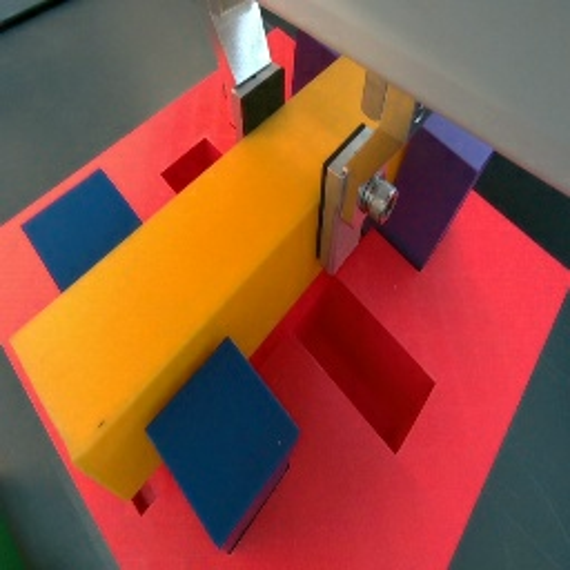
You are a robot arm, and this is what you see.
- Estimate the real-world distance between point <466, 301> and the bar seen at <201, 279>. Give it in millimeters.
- Close to 145 mm.
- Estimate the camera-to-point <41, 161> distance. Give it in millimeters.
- Looks like 266 mm.
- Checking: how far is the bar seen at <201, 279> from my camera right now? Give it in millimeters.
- The depth is 97 mm.
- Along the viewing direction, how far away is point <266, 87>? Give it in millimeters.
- The camera is 129 mm from point <266, 87>.
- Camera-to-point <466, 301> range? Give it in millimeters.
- Roughly 180 mm from the viewpoint.
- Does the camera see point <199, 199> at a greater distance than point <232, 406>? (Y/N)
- Y
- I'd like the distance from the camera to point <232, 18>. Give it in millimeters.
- 118 mm or so.
